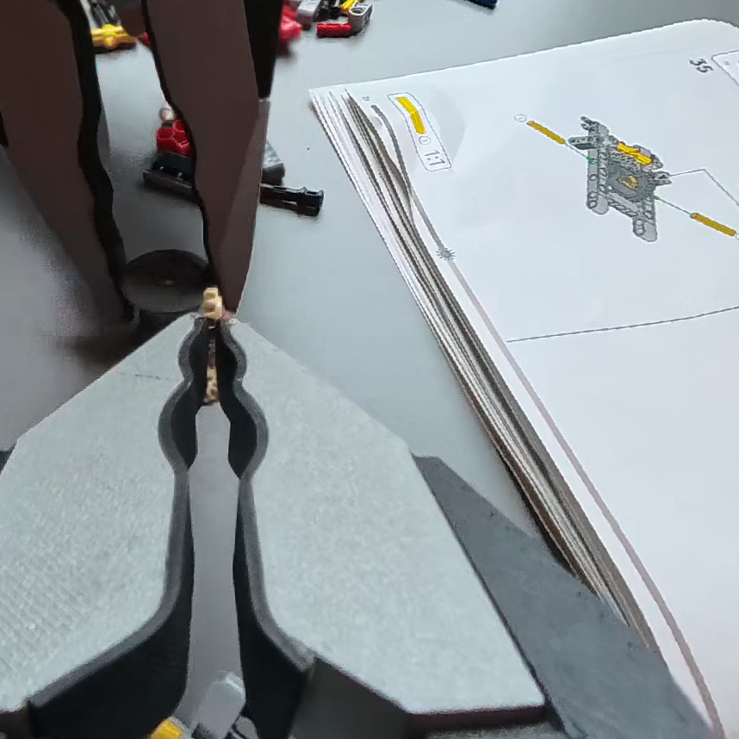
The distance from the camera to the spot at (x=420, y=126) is 11.2 inches.
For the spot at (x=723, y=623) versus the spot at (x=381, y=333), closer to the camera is the spot at (x=723, y=623).
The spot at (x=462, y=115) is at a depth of 11.8 inches.
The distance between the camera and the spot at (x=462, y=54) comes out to 13.0 inches.
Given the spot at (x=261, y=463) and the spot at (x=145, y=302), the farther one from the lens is the spot at (x=145, y=302).
